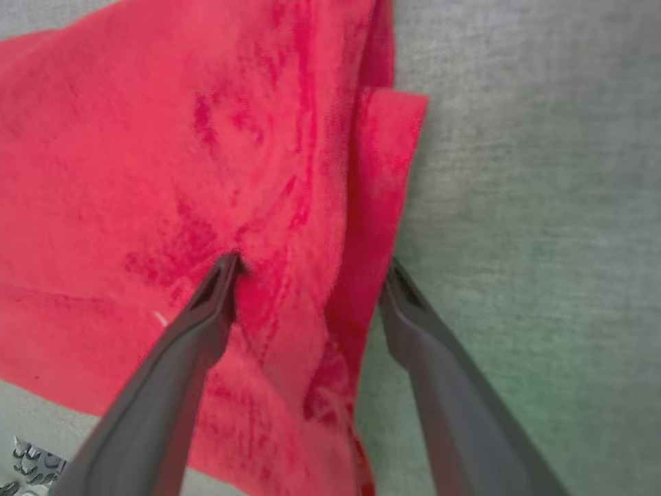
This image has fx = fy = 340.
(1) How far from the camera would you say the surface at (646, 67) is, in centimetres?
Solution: Somewhere near 7.4cm.
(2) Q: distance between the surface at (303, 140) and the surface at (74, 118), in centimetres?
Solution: That's roughly 8.4cm.
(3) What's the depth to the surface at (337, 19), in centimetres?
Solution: About 7.9cm from the camera.
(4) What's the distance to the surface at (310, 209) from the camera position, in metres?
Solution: About 0.090m from the camera.
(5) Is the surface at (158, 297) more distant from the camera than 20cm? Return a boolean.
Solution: False
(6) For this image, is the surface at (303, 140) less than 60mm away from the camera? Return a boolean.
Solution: False
